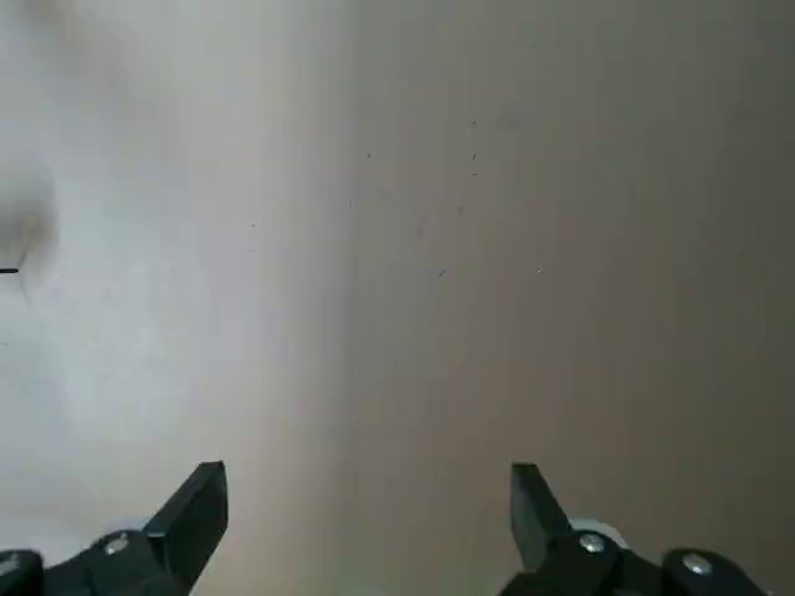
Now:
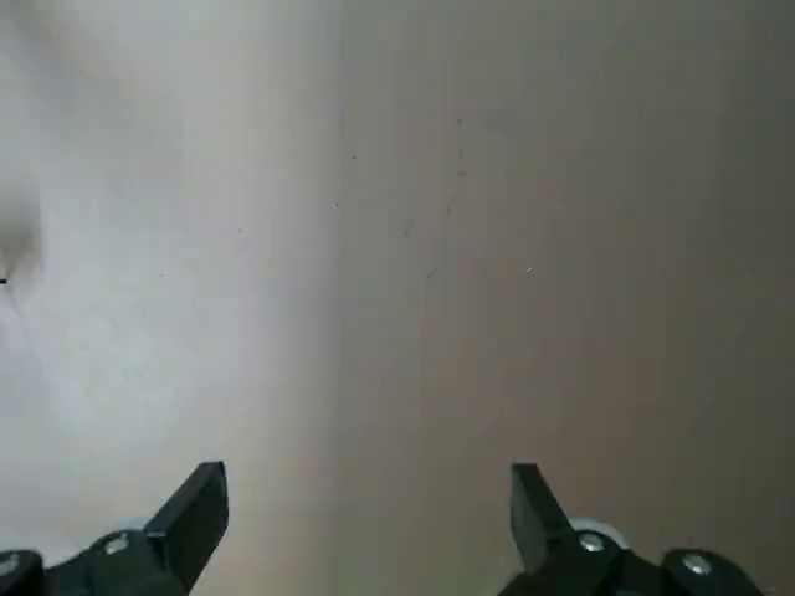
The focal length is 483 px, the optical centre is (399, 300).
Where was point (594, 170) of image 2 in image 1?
[604, 175]
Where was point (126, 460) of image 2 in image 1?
[129, 451]
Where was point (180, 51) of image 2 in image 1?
[198, 45]
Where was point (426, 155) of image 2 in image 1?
[439, 156]
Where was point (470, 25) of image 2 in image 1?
[486, 28]
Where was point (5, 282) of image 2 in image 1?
[16, 271]
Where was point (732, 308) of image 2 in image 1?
[735, 315]
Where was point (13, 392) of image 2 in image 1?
[18, 381]
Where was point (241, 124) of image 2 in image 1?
[256, 119]
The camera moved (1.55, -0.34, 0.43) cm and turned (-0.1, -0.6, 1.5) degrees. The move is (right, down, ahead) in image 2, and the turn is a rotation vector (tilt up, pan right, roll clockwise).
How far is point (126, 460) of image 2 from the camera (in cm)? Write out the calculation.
Match in image 1: (129, 451)
Lens distortion: small
Corrected for the turn = (129, 451) rotated by (0.1, 0.6, -1.5) degrees = (140, 456)
Disparity in x = 140 - 126 = 14 px
Pixels from centre = 140 - 399 = -259 px
Depth = (focal length × move right - pixels from centre × move ahead) / disparity = (483 × 1.55 - (-259) × 0.43) / 14 = (748.65 - (-111.37)) / 14 = 860.02 / 14 = 61.4 cm
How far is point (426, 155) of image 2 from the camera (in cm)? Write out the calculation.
Match in image 1: (439, 156)
Lens distortion: small
Corrected for the turn = (439, 156) rotated by (0.1, 0.6, -1.5) degrees = (440, 154)
Disparity in x = 440 - 426 = 14 px
Pixels from centre = 440 - 399 = 41 px
Depth = (focal length × move right - pixels from centre × move ahead) / disparity = (483 × 1.55 - 41 × 0.43) / 14 = (748.65 - 17.63) / 14 = 731.02 / 14 = 52.2 cm
